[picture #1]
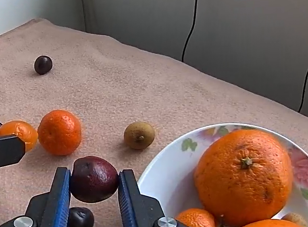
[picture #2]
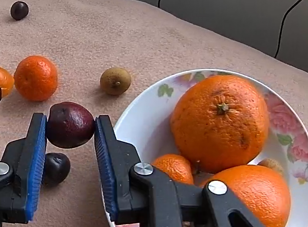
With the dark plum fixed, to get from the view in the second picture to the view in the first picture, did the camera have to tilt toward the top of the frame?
Yes.
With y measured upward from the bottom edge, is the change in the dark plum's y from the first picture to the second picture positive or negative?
Positive.
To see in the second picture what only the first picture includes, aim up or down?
Up.
